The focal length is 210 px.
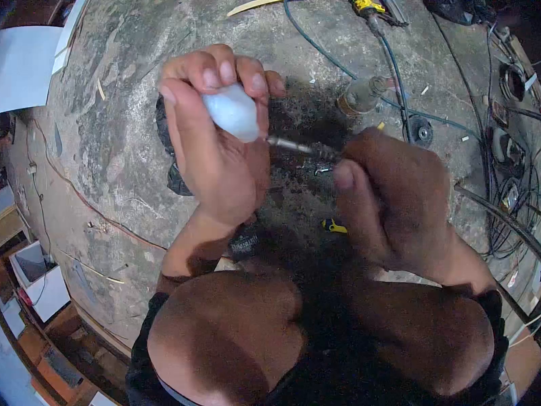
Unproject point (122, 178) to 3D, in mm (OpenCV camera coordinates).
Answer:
(-463, -81, 528)

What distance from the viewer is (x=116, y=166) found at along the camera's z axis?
0.515 meters

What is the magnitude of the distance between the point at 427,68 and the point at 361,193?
532mm

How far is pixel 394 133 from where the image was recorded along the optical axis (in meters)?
0.399

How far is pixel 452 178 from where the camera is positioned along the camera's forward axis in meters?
0.396

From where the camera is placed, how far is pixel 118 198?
0.548m

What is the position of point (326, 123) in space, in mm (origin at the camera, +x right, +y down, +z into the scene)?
(123, -173, 417)

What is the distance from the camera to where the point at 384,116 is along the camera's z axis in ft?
1.283

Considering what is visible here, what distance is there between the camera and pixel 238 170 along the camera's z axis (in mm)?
122

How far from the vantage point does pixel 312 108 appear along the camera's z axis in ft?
1.355

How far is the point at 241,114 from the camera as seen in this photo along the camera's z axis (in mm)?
104

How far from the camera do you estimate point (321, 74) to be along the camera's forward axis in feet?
1.267

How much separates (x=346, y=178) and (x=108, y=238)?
82.9cm

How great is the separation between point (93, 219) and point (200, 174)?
799 mm

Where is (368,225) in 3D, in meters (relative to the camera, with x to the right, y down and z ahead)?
(0.055, 0.012, 0.107)
